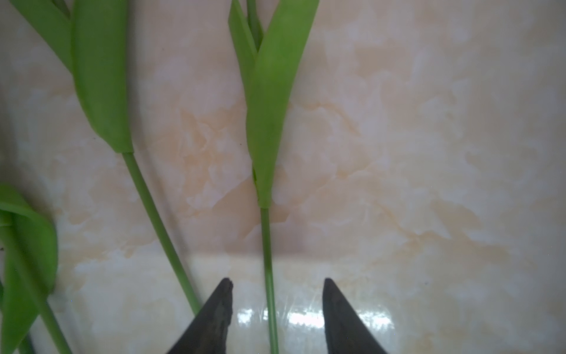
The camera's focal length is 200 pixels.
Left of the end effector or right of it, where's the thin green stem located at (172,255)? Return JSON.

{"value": "left"}

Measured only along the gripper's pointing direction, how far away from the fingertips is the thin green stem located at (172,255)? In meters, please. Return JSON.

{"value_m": 0.020}

